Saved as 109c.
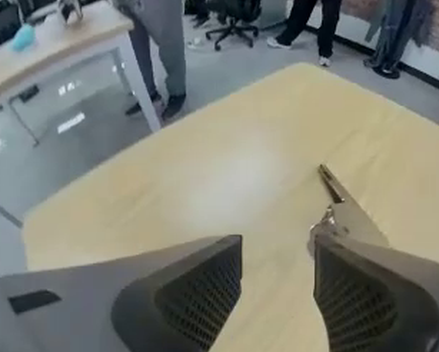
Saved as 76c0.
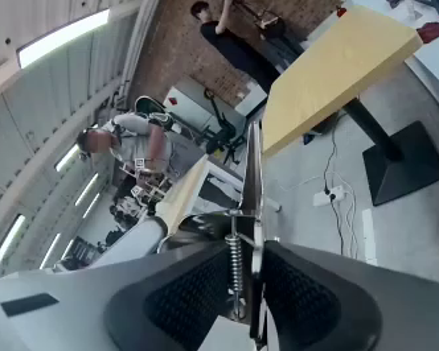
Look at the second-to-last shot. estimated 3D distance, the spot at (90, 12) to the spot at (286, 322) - 153.3 centimeters
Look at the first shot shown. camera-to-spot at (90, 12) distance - 98.2 centimeters
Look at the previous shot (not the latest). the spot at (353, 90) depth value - 35.6 centimeters
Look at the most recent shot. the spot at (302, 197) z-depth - 145.9 centimeters
